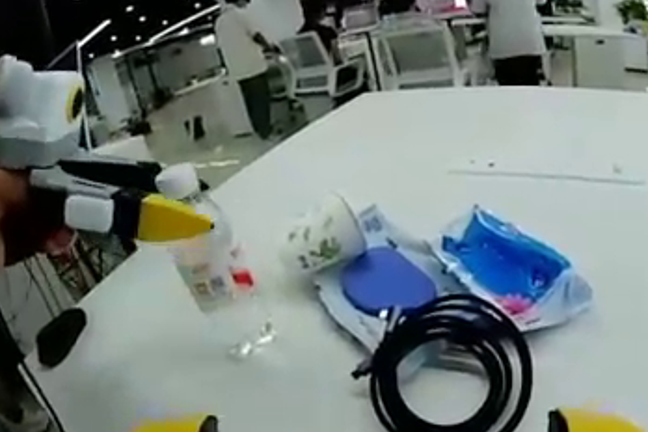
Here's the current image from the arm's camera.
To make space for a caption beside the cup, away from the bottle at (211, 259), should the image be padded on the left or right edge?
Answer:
right
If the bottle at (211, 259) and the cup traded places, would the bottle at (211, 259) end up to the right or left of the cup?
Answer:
right
